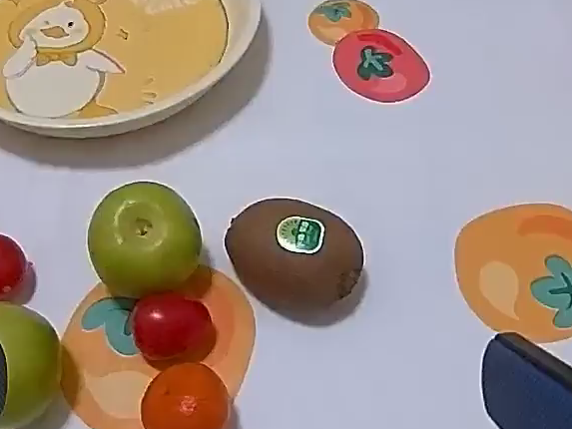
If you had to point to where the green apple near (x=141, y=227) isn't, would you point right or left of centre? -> Right.
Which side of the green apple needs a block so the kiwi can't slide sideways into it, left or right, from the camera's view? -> Right.
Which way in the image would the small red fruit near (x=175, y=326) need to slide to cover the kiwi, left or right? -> Right.
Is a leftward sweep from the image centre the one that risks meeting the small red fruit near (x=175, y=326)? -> Yes.
